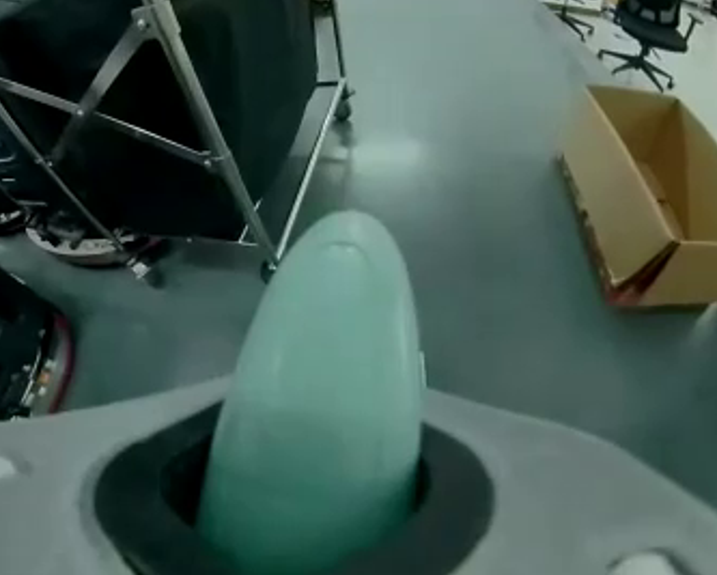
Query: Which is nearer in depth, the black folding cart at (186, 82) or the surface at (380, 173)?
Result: black folding cart at (186, 82)
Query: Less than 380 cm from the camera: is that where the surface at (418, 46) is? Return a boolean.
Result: true
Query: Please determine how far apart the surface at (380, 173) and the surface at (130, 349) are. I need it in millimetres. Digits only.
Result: 958
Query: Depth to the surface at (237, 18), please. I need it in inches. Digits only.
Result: 14.7
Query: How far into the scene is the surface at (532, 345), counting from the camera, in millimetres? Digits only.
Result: 786
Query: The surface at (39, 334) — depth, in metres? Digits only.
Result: 0.663
